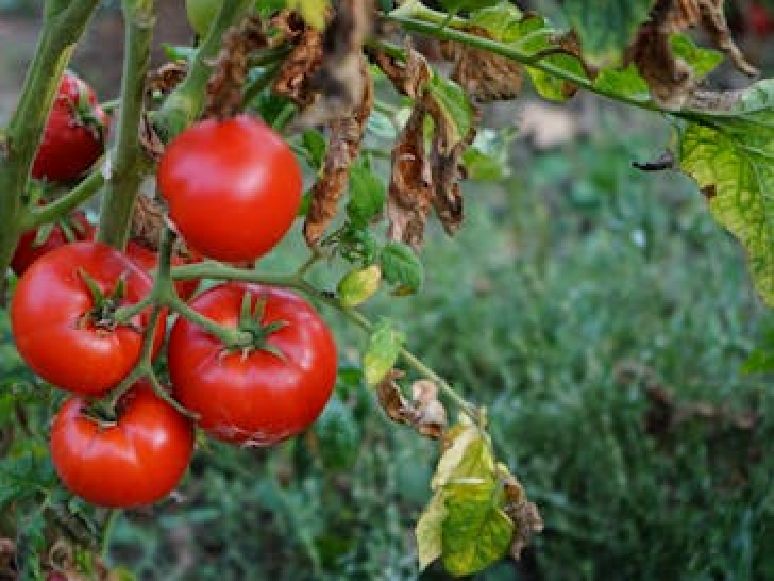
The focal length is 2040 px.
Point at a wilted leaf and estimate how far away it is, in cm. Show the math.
Pixel: (337, 164)
Edges: (309, 243), (368, 75)
Size in the image = sqrt((368 - 309)^2 + (243 - 75)^2) = 178 px
Actual size ≈ 7.9 cm
Distance = focal length * actual size / size in the image = 2040 * 7.9 / 178 = 90.5 cm
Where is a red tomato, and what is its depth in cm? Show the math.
Pixel: (254, 371)
Edges: (169, 364), (334, 369)
Size in the image = sqrt((334 - 169)^2 + (369 - 364)^2) = 165 px
Actual size ≈ 7.4 cm
Distance = focal length * actual size / size in the image = 2040 * 7.4 / 165 = 91.5 cm
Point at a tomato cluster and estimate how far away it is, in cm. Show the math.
Pixel: (207, 341)
Edges: (88, 499), (275, 133)
Size in the image = sqrt((275 - 88)^2 + (499 - 133)^2) = 411 px
Actual size ≈ 18.4 cm
Distance = focal length * actual size / size in the image = 2040 * 18.4 / 411 = 91.3 cm
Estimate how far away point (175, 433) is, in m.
0.94
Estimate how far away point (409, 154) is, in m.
0.94
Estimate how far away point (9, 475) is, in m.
1.02
